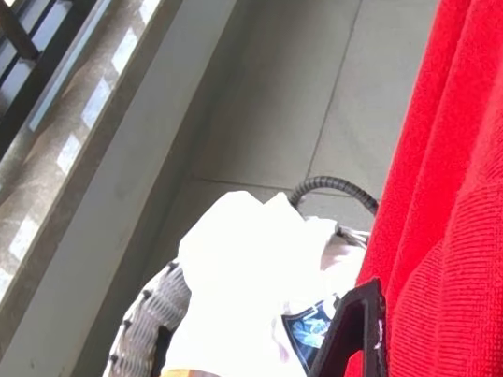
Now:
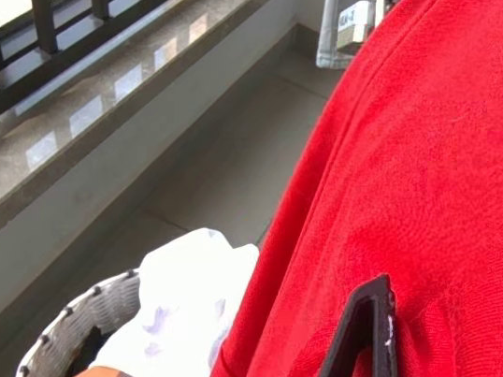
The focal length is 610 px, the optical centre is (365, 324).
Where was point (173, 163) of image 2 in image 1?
[201, 118]
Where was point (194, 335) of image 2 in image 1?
[249, 310]
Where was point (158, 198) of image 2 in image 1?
[199, 161]
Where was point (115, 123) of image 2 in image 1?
[122, 105]
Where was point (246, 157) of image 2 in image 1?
[271, 84]
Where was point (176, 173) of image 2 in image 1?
[208, 128]
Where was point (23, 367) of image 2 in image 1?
out of view
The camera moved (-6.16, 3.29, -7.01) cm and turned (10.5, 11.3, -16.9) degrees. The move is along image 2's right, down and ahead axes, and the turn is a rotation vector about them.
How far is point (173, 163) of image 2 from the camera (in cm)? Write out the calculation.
Same point in image 1: (201, 118)
Lens distortion: small
Corrected for the turn = (201, 118) rotated by (-10.5, -11.3, 16.9) degrees = (131, 170)
Parallax in x = 131 - 173 = -42 px
Pixels from centre = 131 - 365 = -234 px
Depth = (focal length × move right - pixels from centre × move ahead) / parallax = (610 × (-6.16) - (-234) × (-7.01)) / (-42) = (-3757.6 - 1640.34) / (-42) = -5397.94 / (-42) = 128.5 cm
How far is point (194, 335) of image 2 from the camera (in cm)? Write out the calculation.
Same point in image 1: (249, 310)
Lens distortion: small
Corrected for the turn = (249, 310) rotated by (-10.5, -11.3, 16.9) degrees = (111, 370)
Parallax in x = 111 - 194 = -83 px
Pixels from centre = 111 - 365 = -254 px
Depth = (focal length × move right - pixels from centre × move ahead) / parallax = (610 × (-6.16) - (-254) × (-7.01)) / (-83) = (-3757.6 - 1780.54) / (-83) = -5538.14 / (-83) = 66.7 cm
